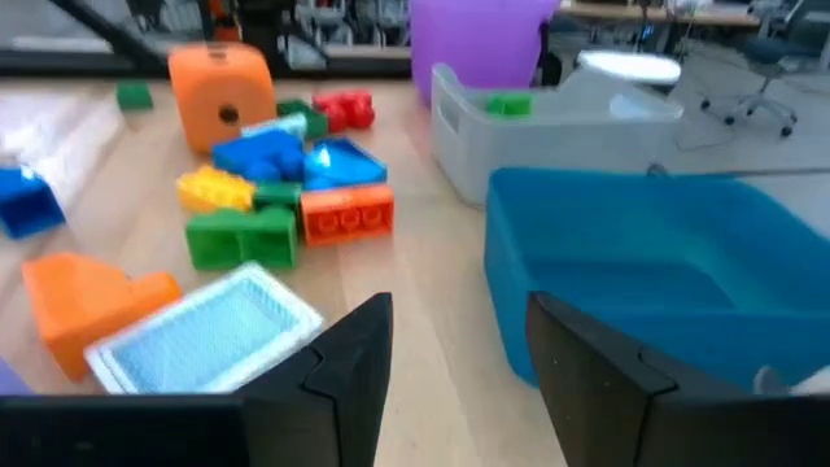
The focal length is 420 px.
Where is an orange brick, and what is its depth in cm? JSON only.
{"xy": [346, 213], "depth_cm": 29.2}
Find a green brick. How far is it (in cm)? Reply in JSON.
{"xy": [134, 97], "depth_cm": 45.1}
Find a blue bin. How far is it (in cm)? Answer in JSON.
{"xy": [676, 254], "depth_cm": 30.9}
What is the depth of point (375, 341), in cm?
8.2
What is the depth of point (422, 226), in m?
0.327
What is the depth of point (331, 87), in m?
0.567
